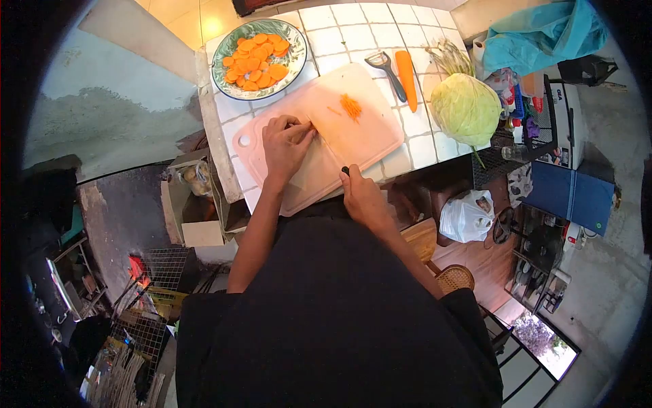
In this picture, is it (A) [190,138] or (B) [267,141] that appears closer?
(B) [267,141]

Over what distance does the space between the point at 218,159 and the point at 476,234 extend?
50.57 inches

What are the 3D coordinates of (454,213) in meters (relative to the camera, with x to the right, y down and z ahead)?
(0.672, 0.045, 1.099)

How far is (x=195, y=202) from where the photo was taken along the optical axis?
0.783 metres

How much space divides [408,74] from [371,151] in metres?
0.217

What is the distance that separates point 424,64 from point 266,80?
409mm

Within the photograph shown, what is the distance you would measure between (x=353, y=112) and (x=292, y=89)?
0.482ft

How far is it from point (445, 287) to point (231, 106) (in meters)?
1.273

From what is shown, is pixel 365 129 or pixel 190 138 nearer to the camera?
pixel 365 129

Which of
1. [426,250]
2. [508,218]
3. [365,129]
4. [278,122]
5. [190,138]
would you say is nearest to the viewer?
[278,122]

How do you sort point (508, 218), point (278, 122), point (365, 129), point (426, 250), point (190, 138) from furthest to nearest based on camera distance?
point (508, 218)
point (426, 250)
point (190, 138)
point (365, 129)
point (278, 122)

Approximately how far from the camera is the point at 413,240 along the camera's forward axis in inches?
47.09

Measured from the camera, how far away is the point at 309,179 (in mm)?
461

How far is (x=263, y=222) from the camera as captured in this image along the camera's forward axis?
367 millimetres

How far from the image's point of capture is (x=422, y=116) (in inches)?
18.69

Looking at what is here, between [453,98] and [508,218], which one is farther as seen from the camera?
[508,218]

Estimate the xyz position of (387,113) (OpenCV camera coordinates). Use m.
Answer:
(0.110, -0.214, 0.446)

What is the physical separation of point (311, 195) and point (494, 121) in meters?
0.487

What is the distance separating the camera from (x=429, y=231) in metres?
1.196

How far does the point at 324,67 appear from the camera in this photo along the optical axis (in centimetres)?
40.0

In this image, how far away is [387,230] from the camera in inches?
15.15

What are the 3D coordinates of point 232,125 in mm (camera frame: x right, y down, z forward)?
(-237, -178, 396)

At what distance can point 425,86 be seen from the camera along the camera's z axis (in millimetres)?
460
